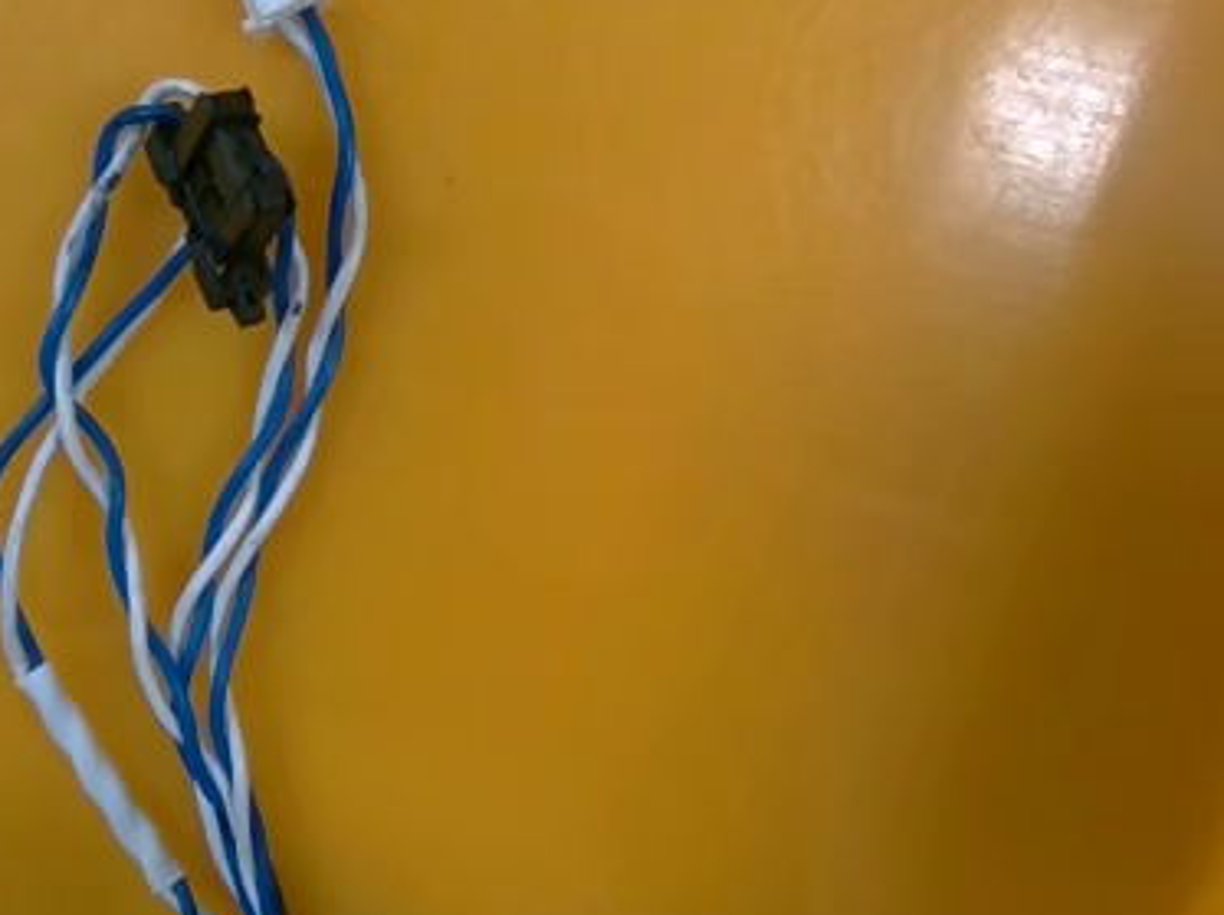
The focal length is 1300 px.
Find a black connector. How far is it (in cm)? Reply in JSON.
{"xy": [231, 198], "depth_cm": 8.3}
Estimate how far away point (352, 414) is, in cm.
9.7
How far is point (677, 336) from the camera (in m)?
0.097
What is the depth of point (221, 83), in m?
0.091
